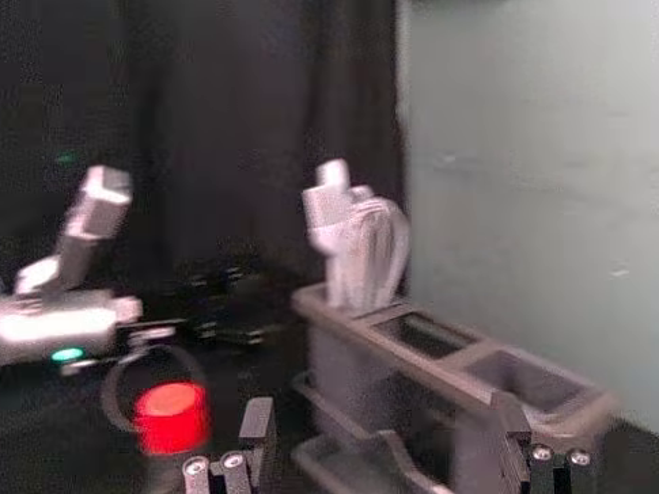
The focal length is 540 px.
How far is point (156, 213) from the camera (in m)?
0.902
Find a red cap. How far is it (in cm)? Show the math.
Pixel: (173, 421)
Edge pixels: (136, 422), (206, 413)
Size in pixels = √((206 - 136)² + (422 - 413)²) = 71 px
Physical size ≈ 3.4 cm
Distance from the camera = focal length · physical size / size in pixels = 540 · 3.4 / 71 = 25.9 cm
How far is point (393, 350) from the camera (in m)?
0.333
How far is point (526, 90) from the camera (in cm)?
85.4
